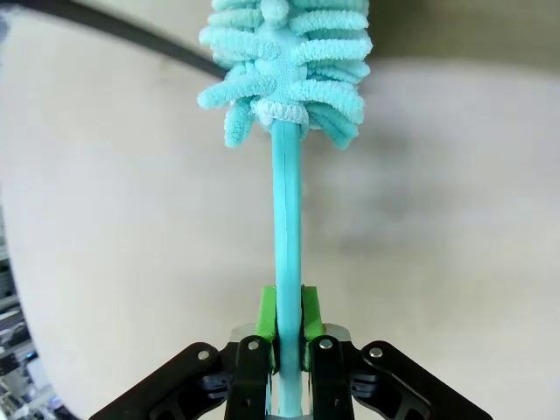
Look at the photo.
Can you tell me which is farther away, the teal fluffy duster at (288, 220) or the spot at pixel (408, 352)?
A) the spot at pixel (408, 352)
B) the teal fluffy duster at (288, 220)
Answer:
A)
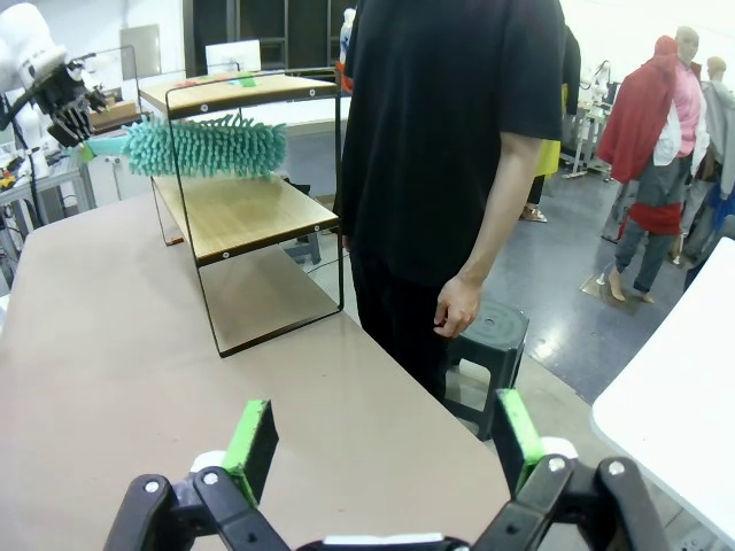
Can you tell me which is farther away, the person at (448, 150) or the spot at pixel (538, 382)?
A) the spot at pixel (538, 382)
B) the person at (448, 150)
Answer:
A)
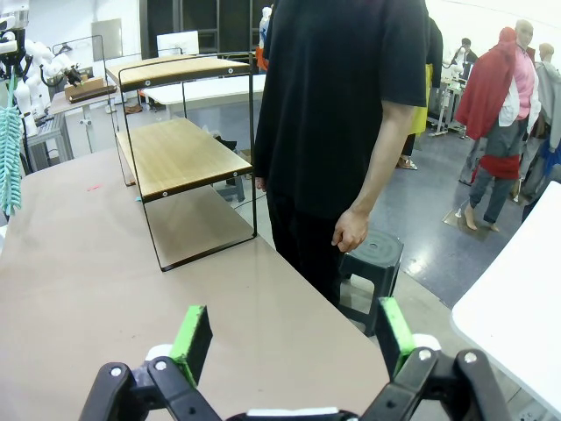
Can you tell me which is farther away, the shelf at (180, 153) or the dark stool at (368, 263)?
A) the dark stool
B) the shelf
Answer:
A)
